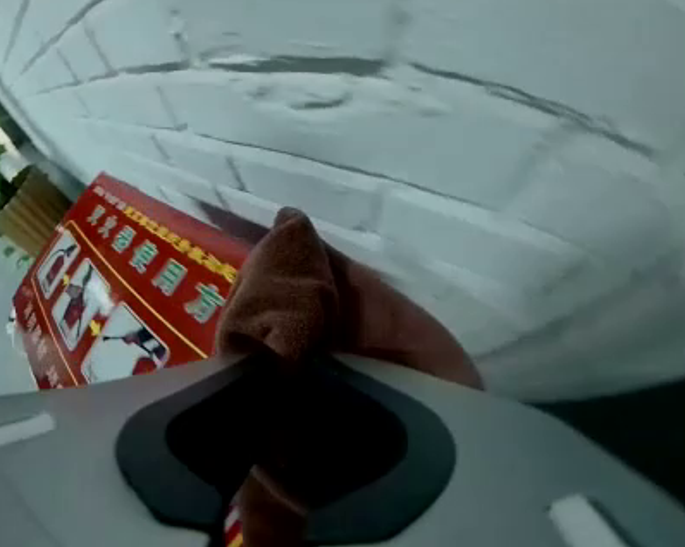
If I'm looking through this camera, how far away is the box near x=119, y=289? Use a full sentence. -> Relative to the camera, the box near x=119, y=289 sits at a depth of 13.8 cm.
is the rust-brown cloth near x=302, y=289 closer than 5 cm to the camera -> no
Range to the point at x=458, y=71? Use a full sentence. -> The point at x=458, y=71 has a depth from the camera of 6.9 cm.
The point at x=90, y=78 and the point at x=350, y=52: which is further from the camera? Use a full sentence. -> Between the point at x=90, y=78 and the point at x=350, y=52, the more distant from the lens is the point at x=90, y=78.
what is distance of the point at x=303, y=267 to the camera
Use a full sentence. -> The camera is separated from the point at x=303, y=267 by 10.8 cm.
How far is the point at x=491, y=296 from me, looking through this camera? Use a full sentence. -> Measured from the camera, the point at x=491, y=296 is 19.1 cm away.
